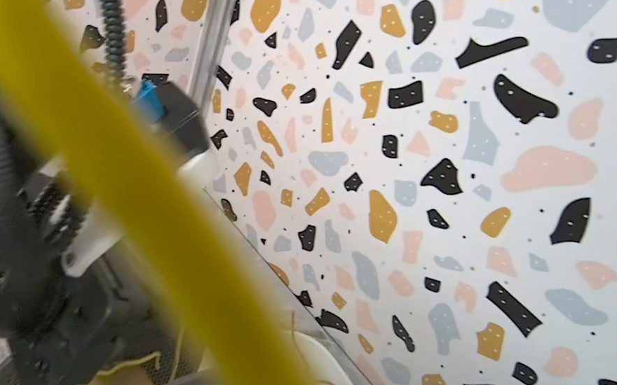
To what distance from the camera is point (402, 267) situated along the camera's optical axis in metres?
0.65

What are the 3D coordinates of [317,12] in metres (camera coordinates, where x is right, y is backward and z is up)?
(0.007, -0.654, 0.225)

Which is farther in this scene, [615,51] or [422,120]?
[422,120]

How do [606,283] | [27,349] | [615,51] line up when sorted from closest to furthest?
[27,349], [615,51], [606,283]

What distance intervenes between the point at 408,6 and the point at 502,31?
3.89 inches

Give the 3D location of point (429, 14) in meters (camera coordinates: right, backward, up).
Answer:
(0.120, -0.571, 0.182)

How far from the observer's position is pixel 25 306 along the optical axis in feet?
0.60

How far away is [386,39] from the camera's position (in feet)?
1.99

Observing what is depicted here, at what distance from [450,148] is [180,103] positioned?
0.42 metres

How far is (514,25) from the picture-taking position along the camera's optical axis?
52.8 centimetres

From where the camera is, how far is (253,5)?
72.0 cm

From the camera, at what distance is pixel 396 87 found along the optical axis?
61.1 cm

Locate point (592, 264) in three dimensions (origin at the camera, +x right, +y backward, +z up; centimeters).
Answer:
(24.0, -53.3, -5.9)

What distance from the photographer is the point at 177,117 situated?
0.21 metres

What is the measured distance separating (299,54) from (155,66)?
0.23 metres

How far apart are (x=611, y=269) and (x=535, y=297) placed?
0.07 m

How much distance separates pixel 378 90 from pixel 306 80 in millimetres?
110

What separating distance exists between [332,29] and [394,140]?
0.16 metres

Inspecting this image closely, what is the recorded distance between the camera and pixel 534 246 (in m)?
0.56

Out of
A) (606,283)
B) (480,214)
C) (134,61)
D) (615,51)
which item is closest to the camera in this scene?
(615,51)

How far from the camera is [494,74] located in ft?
1.79

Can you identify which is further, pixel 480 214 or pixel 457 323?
pixel 457 323

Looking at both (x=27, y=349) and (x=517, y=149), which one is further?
(x=517, y=149)
